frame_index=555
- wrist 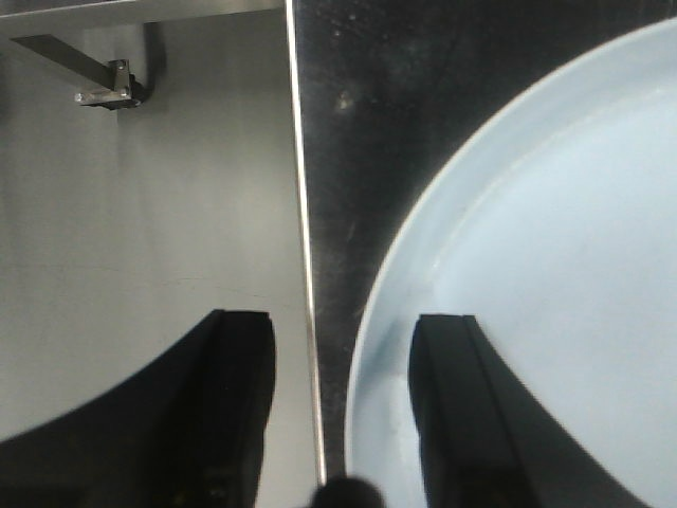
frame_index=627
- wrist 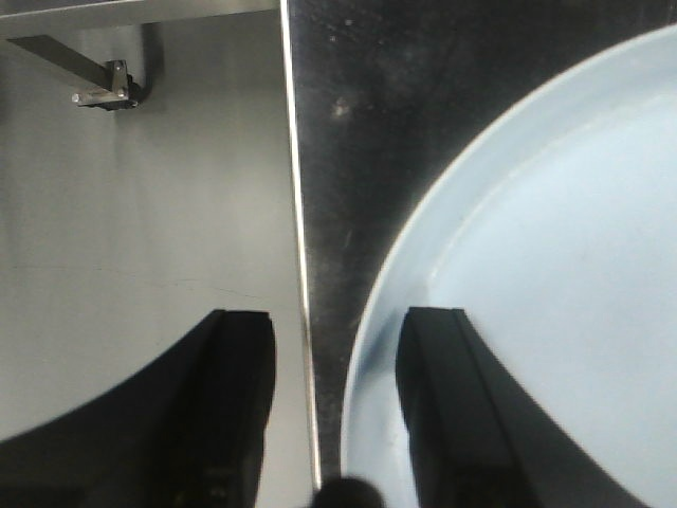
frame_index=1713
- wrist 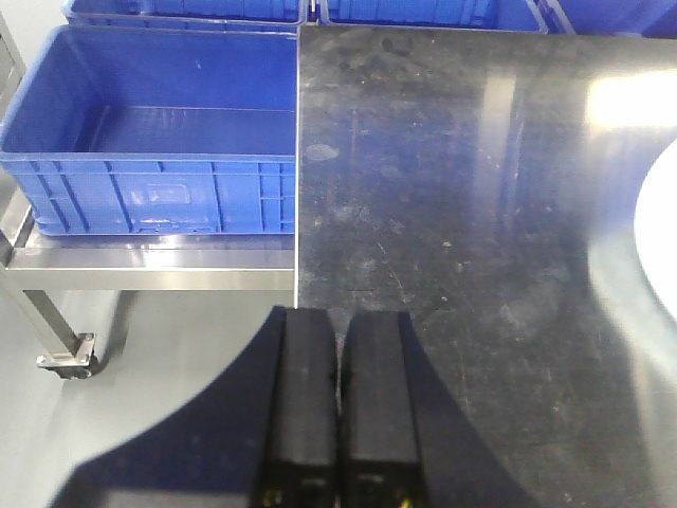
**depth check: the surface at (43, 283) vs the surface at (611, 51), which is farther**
surface at (43, 283)

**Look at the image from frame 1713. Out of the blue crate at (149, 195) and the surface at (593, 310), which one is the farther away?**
blue crate at (149, 195)

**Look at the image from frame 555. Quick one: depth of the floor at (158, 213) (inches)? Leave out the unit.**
39.0

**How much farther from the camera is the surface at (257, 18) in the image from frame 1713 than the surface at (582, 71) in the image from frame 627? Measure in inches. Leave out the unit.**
39.9

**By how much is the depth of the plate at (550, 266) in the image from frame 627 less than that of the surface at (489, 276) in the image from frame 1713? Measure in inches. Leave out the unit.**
6.9

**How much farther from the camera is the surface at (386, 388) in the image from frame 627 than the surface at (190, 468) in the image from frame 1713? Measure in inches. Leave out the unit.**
2.8

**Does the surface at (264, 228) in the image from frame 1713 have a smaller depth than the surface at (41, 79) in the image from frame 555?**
yes

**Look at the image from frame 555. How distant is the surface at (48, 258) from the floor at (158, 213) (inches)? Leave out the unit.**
9.3

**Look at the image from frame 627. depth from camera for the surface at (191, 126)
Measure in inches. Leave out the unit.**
38.9

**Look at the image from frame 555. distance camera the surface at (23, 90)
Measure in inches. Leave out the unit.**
41.0

